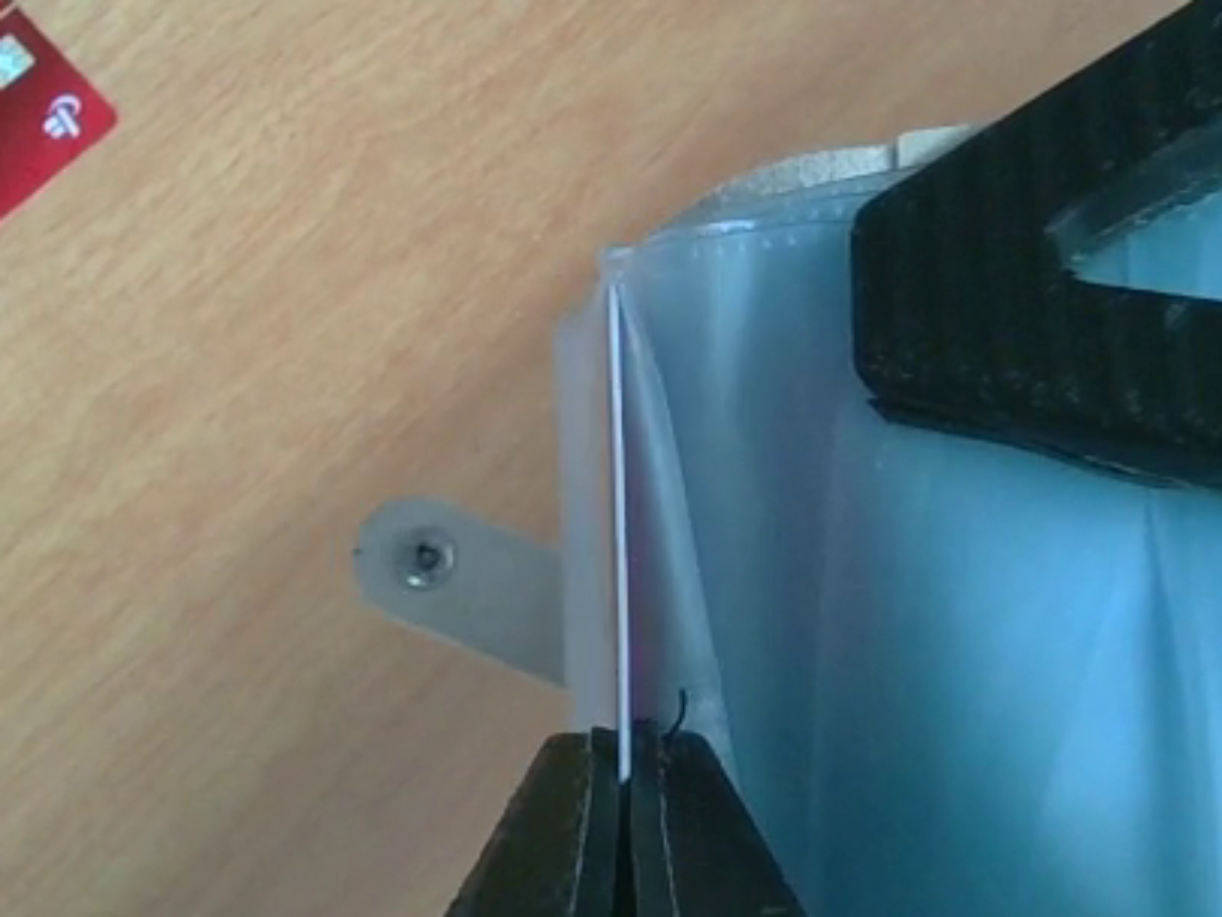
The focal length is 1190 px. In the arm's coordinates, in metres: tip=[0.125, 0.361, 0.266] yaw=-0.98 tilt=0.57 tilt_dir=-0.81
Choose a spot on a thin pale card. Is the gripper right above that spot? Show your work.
Thin pale card: pixel (620, 499)
Going straight down, the gripper lands at: (90, 203)
Offset right in the image ≈ 0.008 m
Offset up in the image ≈ 0.019 m (as if seen from straight overhead; perspective puts the point's pixel below the landing spot)
Image right, in the arm's axes = (cos(yaw), sin(yaw)) = (cos(-0.98), sin(-0.98)) = (0.557, -0.830)
Image up, in the arm's axes = (-sin(yaw), cos(yaw)) = (0.830, 0.557)
Move = offset right × image right + offset up × image up = 0.008 × (0.557, -0.830) + 0.019 × (0.830, 0.557) = (0.020, 0.004) m
Goal = tip + move = (0.125, 0.361) + (0.020, 0.004) = (0.145, 0.365) m
Distance to move = √(0.020² + 0.004²) = 0.02040 m
Lined up (within 0.02 m)? 0.02040 ≥ 0.02, so no
